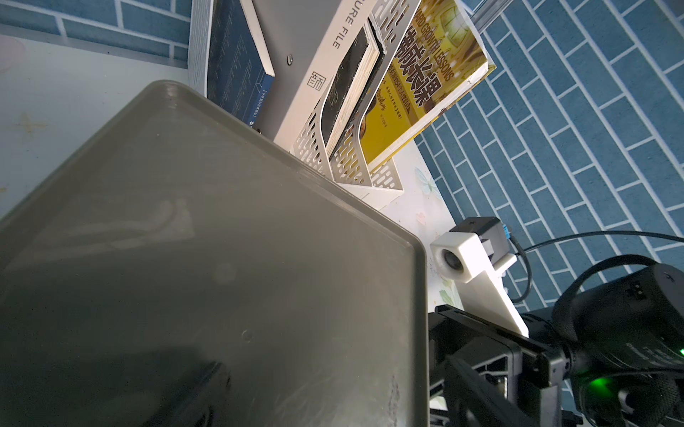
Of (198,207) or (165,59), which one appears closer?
(198,207)

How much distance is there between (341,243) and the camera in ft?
0.496

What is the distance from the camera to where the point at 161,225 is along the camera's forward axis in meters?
0.104

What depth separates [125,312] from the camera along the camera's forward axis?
0.290ft

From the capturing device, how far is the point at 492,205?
2.175 ft

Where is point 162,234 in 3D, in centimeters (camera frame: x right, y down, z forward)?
(-7.4, 0.2, 10.3)

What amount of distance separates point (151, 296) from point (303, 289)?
65 millimetres

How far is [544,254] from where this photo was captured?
1.957 feet

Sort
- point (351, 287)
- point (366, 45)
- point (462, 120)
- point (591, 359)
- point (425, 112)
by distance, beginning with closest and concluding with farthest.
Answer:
1. point (351, 287)
2. point (591, 359)
3. point (366, 45)
4. point (425, 112)
5. point (462, 120)

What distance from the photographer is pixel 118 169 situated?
0.102 m

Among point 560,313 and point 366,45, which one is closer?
point 560,313

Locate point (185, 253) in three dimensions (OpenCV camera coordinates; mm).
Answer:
(-65, 10, 105)

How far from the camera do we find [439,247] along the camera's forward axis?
0.595 ft

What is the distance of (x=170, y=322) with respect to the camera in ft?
0.309

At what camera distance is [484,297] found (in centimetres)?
17.9

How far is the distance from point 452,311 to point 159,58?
539mm

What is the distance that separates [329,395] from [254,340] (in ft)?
0.147

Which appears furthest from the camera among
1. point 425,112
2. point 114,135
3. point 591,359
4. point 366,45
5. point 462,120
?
point 462,120

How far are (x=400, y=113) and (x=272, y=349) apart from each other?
40.1 cm

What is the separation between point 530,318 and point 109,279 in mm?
295

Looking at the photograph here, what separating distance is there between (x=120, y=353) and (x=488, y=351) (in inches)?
8.40

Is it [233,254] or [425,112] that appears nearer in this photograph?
[233,254]

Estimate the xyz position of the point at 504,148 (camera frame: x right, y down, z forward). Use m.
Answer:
(0.443, -0.194, 0.620)
